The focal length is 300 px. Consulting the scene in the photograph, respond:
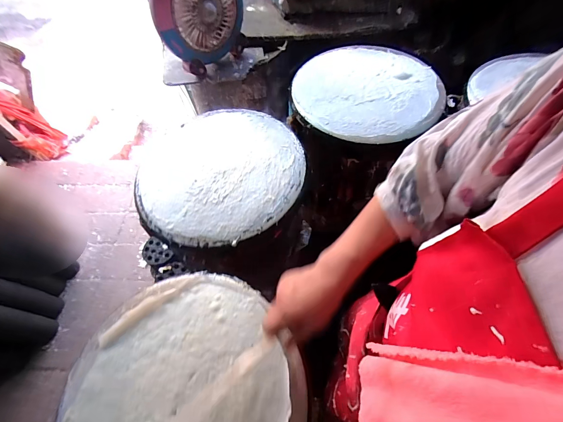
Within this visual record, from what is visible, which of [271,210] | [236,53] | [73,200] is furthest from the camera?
[73,200]

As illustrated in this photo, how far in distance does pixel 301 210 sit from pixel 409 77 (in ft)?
1.634

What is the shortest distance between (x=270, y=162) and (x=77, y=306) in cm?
131.3

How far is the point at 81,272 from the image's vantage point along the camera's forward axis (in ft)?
4.896

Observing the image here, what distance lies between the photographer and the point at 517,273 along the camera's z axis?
0.192m

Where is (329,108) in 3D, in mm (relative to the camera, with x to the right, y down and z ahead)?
(117, -251, 727)

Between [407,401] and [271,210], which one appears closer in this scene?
[407,401]

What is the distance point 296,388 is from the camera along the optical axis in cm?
44.6

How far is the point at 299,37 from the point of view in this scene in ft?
3.035

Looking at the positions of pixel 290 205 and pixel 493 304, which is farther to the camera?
pixel 290 205

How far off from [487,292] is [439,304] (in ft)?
0.180

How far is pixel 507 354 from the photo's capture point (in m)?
0.190

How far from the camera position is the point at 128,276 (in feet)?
4.811

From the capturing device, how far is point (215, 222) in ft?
1.931

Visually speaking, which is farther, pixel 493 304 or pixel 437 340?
pixel 437 340

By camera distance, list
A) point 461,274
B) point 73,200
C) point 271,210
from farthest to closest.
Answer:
1. point 73,200
2. point 271,210
3. point 461,274

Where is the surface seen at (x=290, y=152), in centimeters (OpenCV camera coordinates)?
(2.1, -13.3, 67.5)

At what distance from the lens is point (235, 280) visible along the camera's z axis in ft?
1.771

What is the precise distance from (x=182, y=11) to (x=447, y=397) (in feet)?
2.750

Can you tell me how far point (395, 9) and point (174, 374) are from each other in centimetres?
120.3

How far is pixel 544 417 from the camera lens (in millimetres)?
141

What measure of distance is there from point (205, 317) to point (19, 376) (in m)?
1.373

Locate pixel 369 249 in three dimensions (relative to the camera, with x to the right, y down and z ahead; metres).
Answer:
(0.115, 0.051, 0.392)
